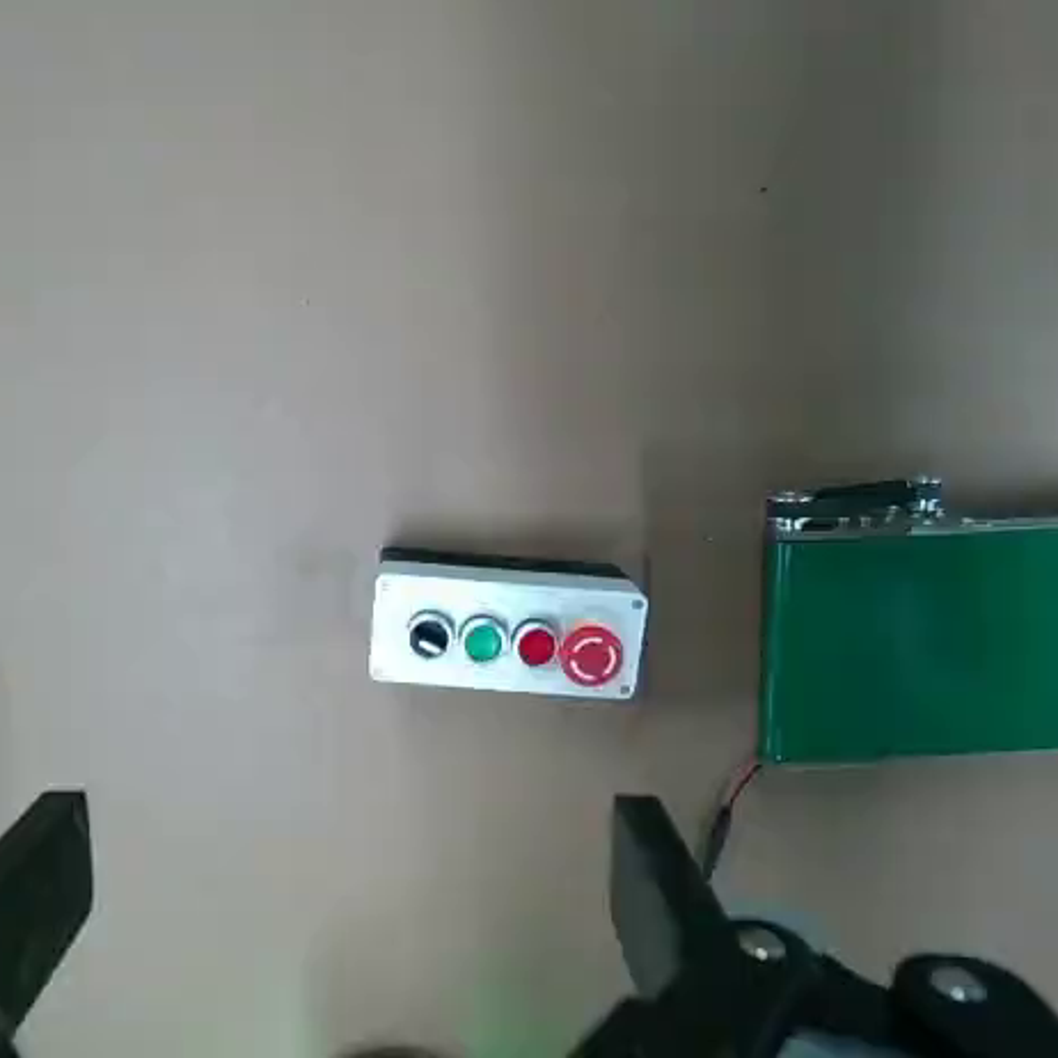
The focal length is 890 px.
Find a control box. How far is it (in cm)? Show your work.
Pixel: (459, 621)
Endpoints: (375, 613), (644, 635)
Size in pixels = sqrt((644 - 375)^2 + (635 - 613)^2) = 270 px
Physical size ≈ 16.9 cm
Distance from the camera = focal length * physical size / size in pixels = 890 * 16.9 / 270 = 55.7 cm
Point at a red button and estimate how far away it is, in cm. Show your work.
Pixel: (591, 656)
Endpoints: (562, 656), (621, 656)
Size in pixels = 621 - 562 = 59 px
Physical size ≈ 3.6 cm
Distance from the camera = focal length * physical size / size in pixels = 890 * 3.6 / 59 = 54.3 cm
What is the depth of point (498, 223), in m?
0.57
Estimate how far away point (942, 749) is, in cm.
57.6
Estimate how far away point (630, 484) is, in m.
0.60
